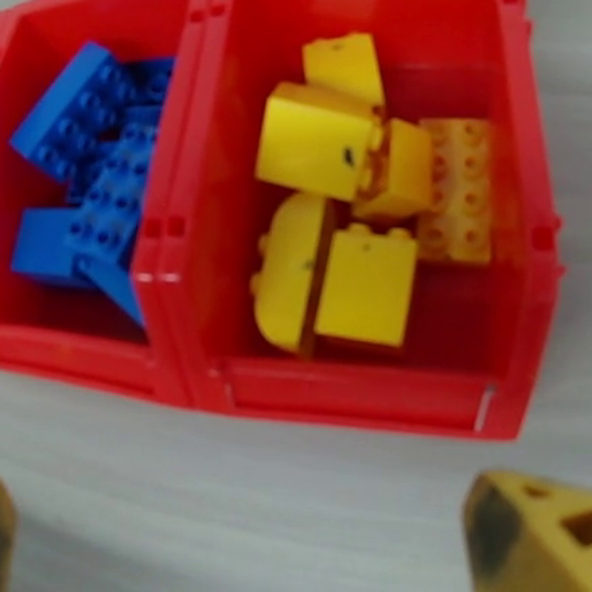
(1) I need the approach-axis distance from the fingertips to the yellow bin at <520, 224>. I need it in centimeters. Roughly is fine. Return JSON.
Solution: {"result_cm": 8}
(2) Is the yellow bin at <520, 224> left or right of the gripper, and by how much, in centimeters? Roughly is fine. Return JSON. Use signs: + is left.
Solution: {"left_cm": -8}
